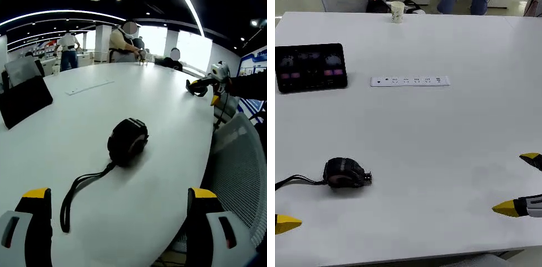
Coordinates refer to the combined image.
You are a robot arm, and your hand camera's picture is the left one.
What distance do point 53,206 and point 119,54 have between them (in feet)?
5.457

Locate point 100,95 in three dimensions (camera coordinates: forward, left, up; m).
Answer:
(0.500, 0.148, 0.174)

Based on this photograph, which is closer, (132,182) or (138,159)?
(132,182)

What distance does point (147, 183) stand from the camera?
8.90 inches

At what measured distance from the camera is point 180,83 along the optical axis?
3.085 feet

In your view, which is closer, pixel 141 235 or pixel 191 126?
pixel 141 235

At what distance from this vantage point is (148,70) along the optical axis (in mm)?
1161

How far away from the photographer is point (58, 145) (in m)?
0.255

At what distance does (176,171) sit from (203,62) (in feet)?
18.302

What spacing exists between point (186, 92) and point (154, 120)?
52.4 cm

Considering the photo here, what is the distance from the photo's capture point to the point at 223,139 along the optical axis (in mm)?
351

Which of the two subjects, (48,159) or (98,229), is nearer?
(98,229)

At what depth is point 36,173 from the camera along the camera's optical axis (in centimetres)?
18.4

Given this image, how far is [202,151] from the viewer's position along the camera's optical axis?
0.326 m

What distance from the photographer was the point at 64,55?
172.8cm

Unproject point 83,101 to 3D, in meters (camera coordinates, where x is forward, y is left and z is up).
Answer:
(0.436, 0.203, 0.130)

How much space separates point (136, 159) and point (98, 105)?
10.50 inches
